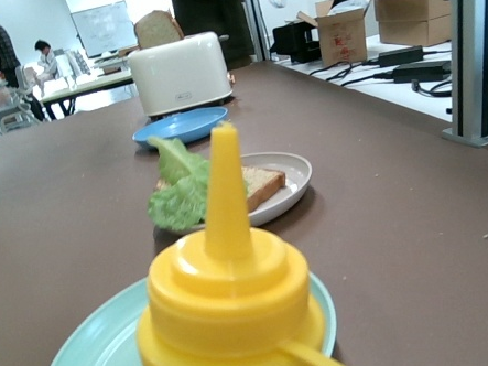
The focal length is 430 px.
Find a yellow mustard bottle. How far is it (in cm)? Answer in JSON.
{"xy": [230, 298], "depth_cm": 8.2}
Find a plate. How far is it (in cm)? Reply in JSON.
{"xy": [190, 127], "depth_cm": 86.4}
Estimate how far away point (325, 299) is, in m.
0.294
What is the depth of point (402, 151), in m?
0.555
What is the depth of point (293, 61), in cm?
143.2
